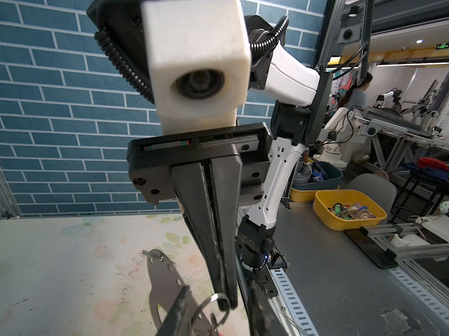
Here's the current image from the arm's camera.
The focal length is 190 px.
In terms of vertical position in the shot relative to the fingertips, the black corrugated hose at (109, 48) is further up.
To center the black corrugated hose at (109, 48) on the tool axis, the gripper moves 6 cm to the left and 10 cm up.
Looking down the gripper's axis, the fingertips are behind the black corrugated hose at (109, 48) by 7 cm.
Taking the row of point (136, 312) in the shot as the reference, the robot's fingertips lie above it.
